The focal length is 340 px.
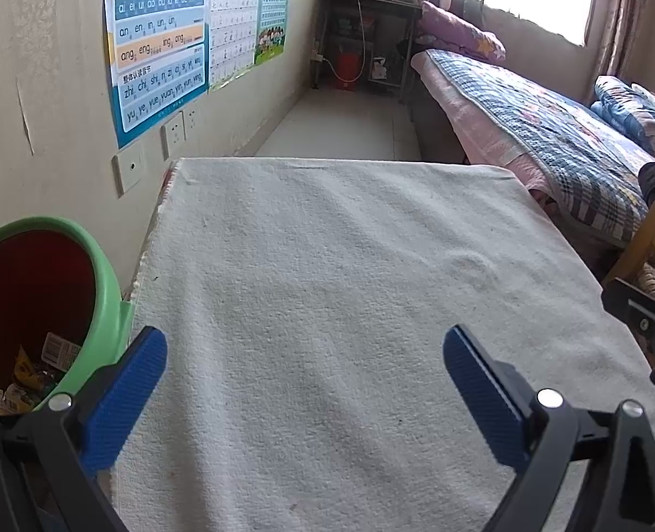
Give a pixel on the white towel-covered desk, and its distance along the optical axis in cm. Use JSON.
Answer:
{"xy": [337, 316], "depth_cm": 27.9}

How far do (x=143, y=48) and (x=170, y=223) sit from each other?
454 millimetres

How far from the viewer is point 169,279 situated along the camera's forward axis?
273 millimetres

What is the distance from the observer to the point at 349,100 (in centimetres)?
206.5

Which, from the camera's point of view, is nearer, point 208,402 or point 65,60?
point 208,402

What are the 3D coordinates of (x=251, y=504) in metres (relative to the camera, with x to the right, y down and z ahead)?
(-0.042, 0.144, 0.163)

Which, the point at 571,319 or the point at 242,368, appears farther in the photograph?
the point at 571,319

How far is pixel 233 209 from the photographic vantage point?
0.355m

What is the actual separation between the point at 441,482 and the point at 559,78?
3.148 meters

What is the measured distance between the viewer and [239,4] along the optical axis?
31.29 inches

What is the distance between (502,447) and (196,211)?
34.7 centimetres

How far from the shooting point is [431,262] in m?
0.342

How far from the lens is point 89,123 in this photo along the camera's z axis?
0.429 metres

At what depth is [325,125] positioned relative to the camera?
66.36 inches

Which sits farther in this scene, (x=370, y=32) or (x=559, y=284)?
(x=370, y=32)

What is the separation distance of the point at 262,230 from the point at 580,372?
35.8cm

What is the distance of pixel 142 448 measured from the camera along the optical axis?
6.73 inches

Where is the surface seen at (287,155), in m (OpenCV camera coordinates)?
(-0.167, -0.469, 1.393)
